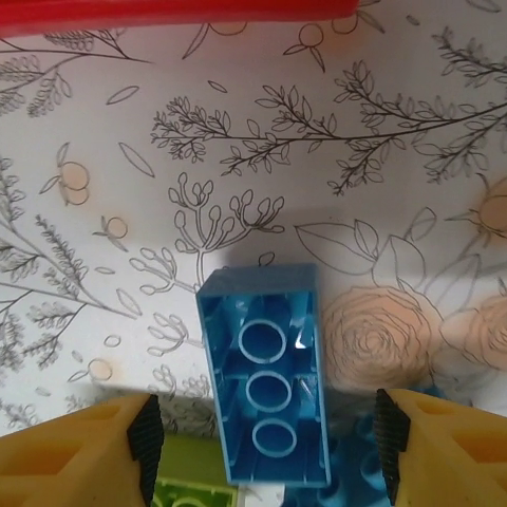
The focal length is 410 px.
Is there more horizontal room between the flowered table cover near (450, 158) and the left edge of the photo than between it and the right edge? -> yes
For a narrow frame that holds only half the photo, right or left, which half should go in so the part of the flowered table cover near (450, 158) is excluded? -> left
